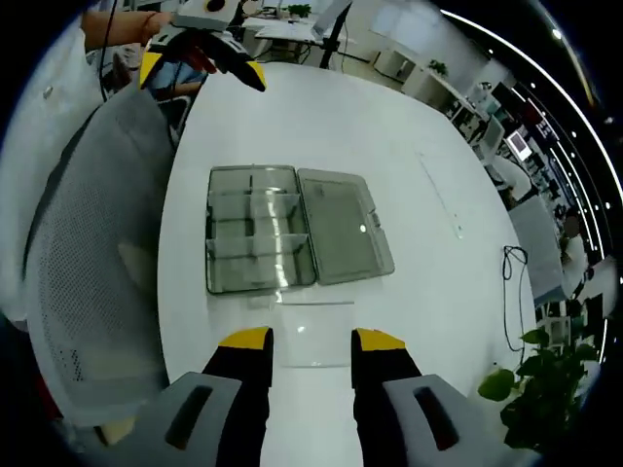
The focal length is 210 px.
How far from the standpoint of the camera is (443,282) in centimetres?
32.4

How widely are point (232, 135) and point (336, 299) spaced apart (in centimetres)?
33.2

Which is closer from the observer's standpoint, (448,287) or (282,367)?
(282,367)

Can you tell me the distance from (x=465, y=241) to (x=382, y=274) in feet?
1.036

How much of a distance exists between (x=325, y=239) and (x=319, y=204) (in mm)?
52

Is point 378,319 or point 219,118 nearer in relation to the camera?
point 378,319

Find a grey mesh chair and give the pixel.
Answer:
(88,264)

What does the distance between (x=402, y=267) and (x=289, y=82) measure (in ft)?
1.899

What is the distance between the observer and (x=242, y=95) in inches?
15.62

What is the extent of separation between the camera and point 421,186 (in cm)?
42.2

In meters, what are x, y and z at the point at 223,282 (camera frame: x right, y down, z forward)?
(-0.106, 0.053, 0.225)

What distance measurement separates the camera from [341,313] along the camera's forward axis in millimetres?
252

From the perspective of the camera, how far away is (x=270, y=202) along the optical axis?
9.78 inches

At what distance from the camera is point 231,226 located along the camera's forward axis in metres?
0.260

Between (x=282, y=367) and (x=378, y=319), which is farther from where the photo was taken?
(x=378, y=319)

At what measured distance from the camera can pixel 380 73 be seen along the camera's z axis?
3239 mm

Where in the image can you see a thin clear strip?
(300, 307)

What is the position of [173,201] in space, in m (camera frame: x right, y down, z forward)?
(-0.202, -0.053, 0.248)

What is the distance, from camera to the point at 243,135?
0.336 metres
